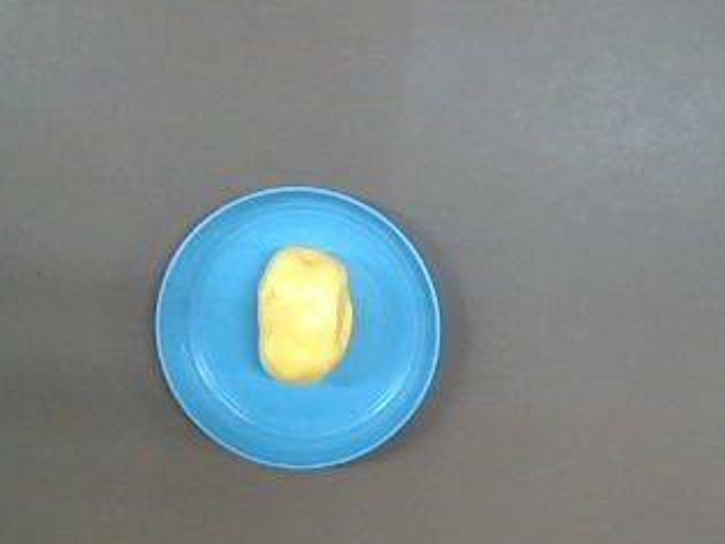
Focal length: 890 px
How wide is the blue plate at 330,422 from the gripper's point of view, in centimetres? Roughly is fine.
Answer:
20 centimetres
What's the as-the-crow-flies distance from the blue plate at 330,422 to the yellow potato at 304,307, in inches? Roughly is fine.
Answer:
4 inches
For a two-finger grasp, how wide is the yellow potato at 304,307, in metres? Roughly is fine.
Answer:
0.06 metres
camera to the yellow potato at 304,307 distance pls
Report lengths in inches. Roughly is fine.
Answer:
23 inches
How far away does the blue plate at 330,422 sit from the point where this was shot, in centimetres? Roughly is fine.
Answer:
64 centimetres
